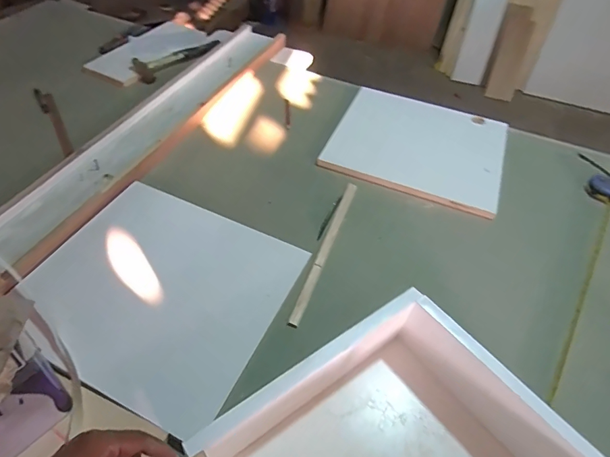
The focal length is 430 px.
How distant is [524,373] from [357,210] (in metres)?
0.434

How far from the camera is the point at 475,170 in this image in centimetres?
108.5

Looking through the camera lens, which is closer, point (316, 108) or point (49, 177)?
point (49, 177)

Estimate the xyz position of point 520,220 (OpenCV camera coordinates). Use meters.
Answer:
(0.458, -0.018, 0.958)

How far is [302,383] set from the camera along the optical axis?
56.9 cm

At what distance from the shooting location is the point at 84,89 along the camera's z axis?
1.182 meters

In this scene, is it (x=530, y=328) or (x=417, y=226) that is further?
(x=417, y=226)

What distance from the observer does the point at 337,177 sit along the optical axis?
1028 millimetres

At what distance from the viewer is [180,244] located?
33.97 inches

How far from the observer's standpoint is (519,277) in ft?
2.869

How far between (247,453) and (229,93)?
94.1 cm

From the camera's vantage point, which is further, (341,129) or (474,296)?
(341,129)

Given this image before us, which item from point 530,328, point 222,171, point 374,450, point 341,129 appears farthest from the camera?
point 341,129

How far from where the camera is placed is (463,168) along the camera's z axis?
1095 millimetres

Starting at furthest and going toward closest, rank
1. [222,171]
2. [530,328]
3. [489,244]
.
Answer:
1. [222,171]
2. [489,244]
3. [530,328]

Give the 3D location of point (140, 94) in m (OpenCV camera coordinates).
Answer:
(-0.486, -0.396, 1.241)

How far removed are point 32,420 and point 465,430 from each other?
25.17 inches

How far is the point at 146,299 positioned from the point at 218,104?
63.8cm

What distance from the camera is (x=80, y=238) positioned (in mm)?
800

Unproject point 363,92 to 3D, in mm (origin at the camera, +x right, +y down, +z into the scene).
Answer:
(166, -392, 1257)

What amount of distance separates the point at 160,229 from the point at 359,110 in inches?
25.21

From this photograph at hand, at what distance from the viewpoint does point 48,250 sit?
2.510 feet

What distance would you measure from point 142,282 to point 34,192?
0.327m
